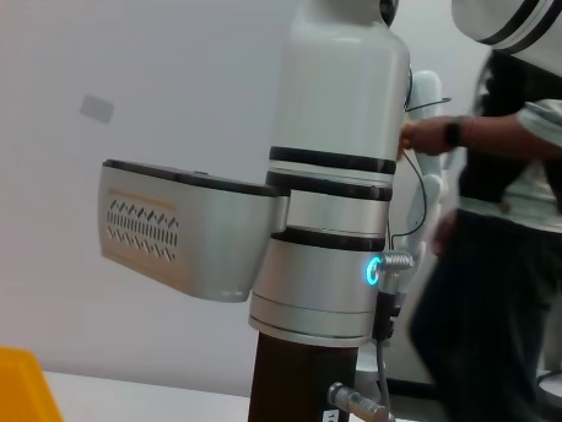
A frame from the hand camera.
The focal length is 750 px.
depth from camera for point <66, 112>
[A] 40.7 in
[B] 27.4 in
B

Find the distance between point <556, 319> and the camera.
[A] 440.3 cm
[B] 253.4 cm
B

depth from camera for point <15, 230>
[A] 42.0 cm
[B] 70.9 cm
B

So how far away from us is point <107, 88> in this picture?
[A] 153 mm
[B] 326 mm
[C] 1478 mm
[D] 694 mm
D

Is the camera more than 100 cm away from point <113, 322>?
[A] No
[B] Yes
A

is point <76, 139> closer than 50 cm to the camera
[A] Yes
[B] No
B

